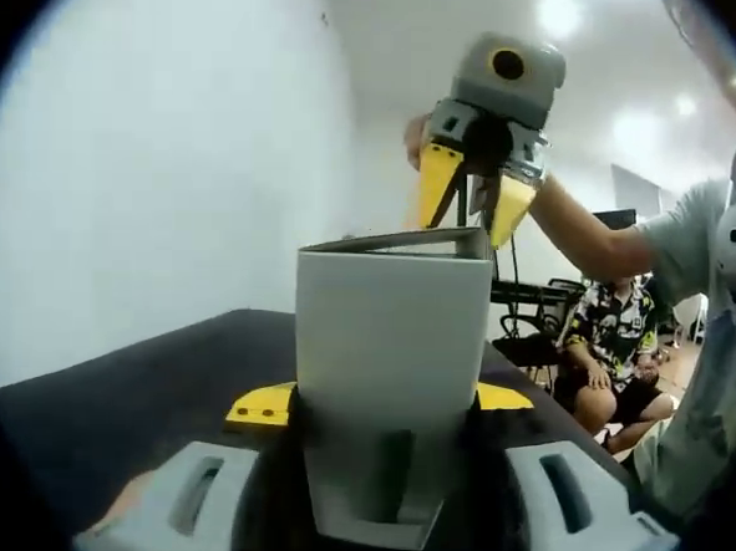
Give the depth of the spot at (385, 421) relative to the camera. approx. 0.3 feet
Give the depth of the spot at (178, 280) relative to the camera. approx. 1.5 feet
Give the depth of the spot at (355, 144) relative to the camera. approx. 7.3 feet
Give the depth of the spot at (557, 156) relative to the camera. approx. 7.0 feet
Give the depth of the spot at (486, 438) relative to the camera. approx. 0.2 feet
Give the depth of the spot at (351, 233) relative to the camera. approx. 7.7 feet
